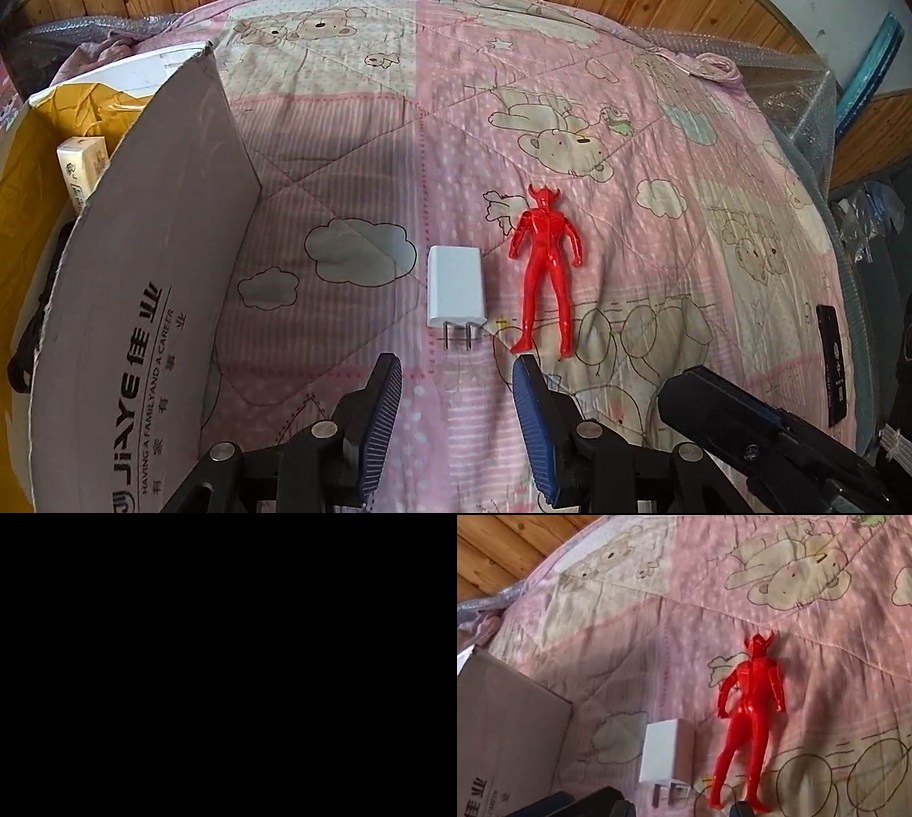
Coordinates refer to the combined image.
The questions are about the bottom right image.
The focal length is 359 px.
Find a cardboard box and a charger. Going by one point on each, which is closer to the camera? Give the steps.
Cardboard box: at (496, 753), depth ≈ 27.2 cm
Charger: at (663, 761), depth ≈ 22.7 cm
Depths: 22.7 < 27.2
Answer: charger
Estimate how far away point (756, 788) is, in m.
0.191
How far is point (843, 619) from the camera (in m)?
0.208
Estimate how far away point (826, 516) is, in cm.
25.6
